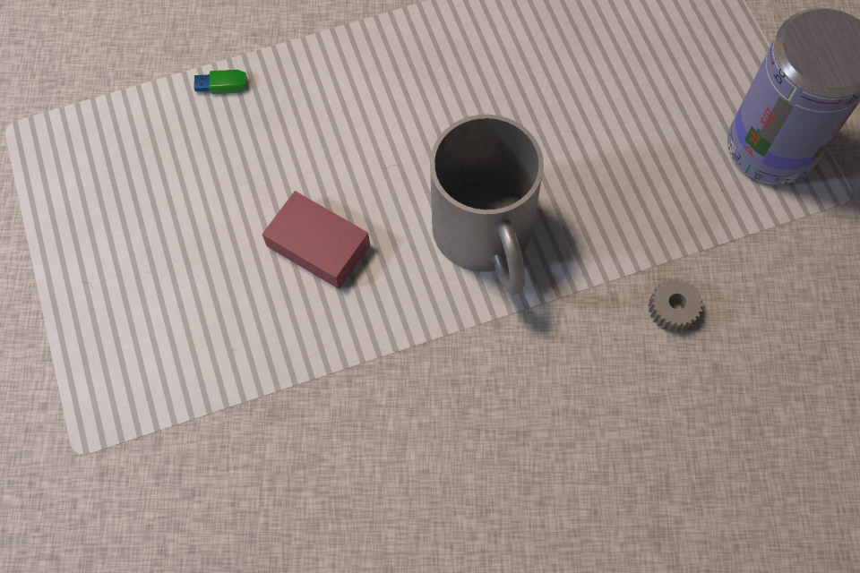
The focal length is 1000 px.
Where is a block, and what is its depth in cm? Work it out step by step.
Location: (316, 239)
Endpoints: (276, 215), (357, 263)
Apparent size = sqrt((357 - 276)^2 + (263 - 215)^2) = 94 px
True size ≈ 6.6 cm
Depth = focal length * true size / apparent size = 1000 * 6.6 / 94 = 70.2 cm
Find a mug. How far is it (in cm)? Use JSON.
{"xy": [485, 180], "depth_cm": 71.7}
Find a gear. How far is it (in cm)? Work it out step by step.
Location: (683, 298)
Endpoints: (662, 328), (688, 282)
Apparent size = sqrt((688 - 662)^2 + (328 - 282)^2) = 53 px
True size ≈ 3.7 cm
Depth = focal length * true size / apparent size = 1000 * 3.7 / 53 = 69.8 cm
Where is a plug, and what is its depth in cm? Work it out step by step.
Location: (221, 81)
Endpoints: (194, 81), (246, 81)
Apparent size = 246 - 194 = 52 px
True size ≈ 4.0 cm
Depth = focal length * true size / apparent size = 1000 * 4.0 / 52 = 76.9 cm
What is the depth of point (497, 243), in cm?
65.8
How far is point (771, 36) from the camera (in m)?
0.77
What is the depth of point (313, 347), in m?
0.68
